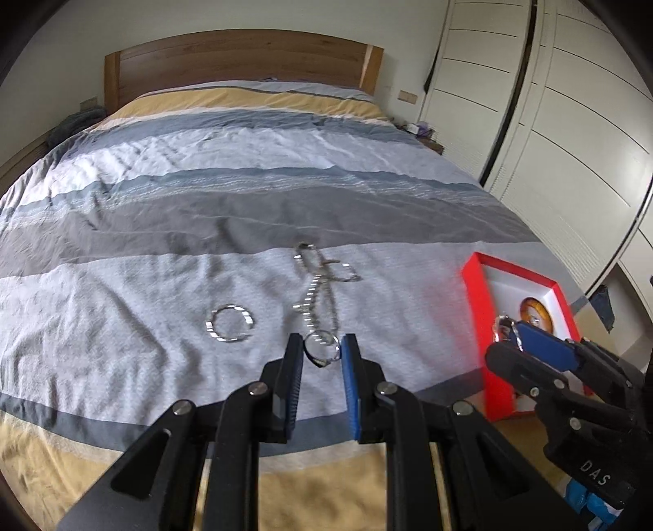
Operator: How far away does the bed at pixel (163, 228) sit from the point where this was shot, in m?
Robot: 0.267 meters.
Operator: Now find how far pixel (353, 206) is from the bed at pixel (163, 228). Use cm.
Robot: 27.6 centimeters.
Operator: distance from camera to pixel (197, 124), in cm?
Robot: 64.5 centimeters.
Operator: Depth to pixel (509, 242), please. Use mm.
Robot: 408 millimeters.
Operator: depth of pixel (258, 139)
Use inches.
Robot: 22.5 inches.
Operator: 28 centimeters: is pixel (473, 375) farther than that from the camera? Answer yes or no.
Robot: No.
